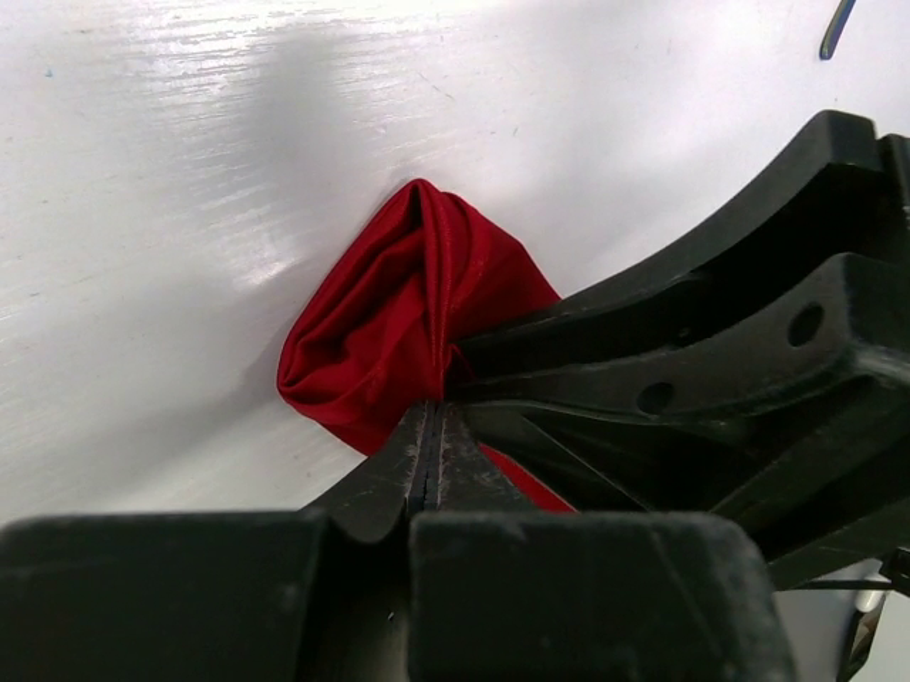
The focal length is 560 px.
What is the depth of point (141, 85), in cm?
12.2
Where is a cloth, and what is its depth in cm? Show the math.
Pixel: (431, 276)
Opposite edges: (291, 404), (498, 228)
Size in pixels = √((498 − 291)² + (404 − 228)²) = 272 px
True size ≈ 8.1 cm
Depth = focal length × true size / size in pixels = 560 × 8.1 / 272 = 16.7 cm
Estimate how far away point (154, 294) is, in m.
0.136
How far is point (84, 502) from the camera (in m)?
0.140
